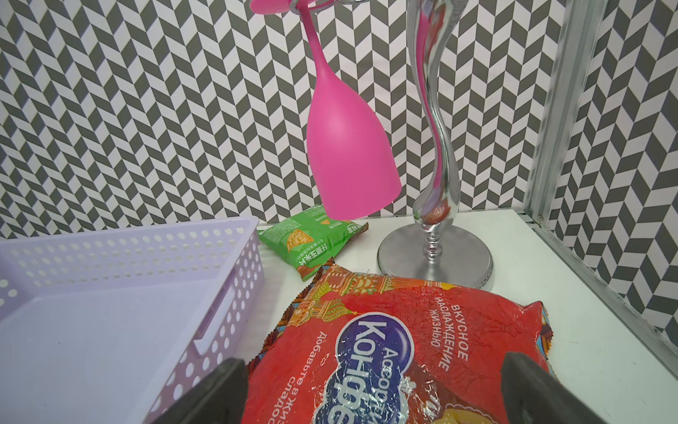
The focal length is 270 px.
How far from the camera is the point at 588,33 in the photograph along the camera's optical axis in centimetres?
32.7

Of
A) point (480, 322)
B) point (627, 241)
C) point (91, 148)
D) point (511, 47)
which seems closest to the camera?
point (480, 322)

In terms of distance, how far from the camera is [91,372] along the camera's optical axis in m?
0.27

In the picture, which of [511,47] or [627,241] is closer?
[627,241]

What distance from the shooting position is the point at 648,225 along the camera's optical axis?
0.27 metres

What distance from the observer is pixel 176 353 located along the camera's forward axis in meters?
0.18

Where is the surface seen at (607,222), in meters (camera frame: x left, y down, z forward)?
(-0.356, 0.012, 0.324)

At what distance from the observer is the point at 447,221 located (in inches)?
11.33

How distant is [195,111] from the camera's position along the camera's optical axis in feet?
1.42

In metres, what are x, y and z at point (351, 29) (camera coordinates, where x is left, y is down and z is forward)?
(-0.019, -0.234, 0.365)

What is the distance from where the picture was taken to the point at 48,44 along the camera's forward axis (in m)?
0.41

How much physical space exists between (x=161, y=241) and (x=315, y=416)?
0.28 metres

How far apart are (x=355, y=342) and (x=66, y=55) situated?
55.0 cm

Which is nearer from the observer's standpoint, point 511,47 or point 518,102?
point 511,47

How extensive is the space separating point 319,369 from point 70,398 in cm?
23.6

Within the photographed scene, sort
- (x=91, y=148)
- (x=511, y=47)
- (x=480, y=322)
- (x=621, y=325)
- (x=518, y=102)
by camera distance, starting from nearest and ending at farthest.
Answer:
(x=480, y=322)
(x=621, y=325)
(x=511, y=47)
(x=518, y=102)
(x=91, y=148)

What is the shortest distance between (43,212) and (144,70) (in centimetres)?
34.9

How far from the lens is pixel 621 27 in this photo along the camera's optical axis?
29.6 cm

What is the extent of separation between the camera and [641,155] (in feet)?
0.90

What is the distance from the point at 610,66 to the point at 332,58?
36.1cm

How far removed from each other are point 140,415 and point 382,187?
0.21 metres

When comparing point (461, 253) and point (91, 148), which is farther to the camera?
point (91, 148)

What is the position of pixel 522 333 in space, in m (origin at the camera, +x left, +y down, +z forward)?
(-0.152, 0.094, 0.208)
